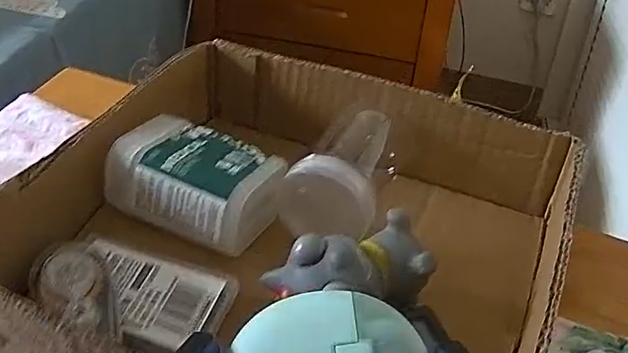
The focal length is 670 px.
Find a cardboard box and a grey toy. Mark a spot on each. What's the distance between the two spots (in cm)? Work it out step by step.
Cardboard box: pixel (486, 187), depth ≈ 41.6 cm
Grey toy: pixel (387, 268), depth ≈ 31.0 cm
Offset across the image ≈ 8.3 cm
Depth offset = 41.6 - 31.0 = 10.6 cm
Distance = √(offset across the image² + depth offset²) = √(8.3² + 10.6²) = 13.5 cm
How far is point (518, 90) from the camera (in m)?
1.592
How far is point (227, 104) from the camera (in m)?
0.455
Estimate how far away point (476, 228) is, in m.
0.399
